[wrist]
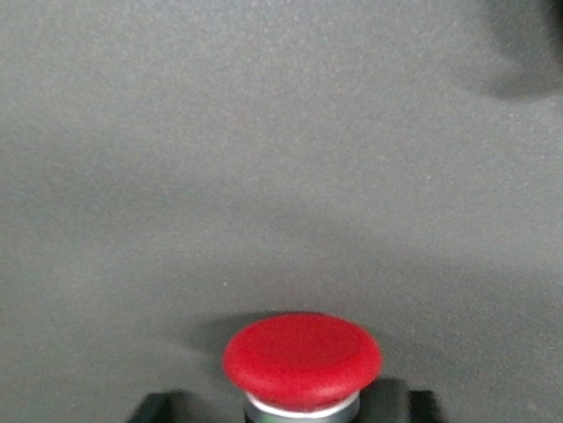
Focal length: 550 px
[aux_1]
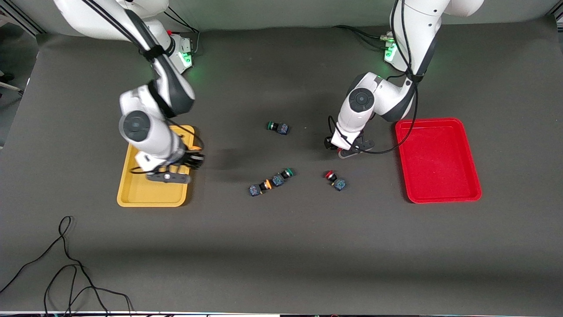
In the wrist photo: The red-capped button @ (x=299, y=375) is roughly 3.8 centimetres across.
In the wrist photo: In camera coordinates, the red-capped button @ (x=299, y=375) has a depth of 12.5 centimetres.
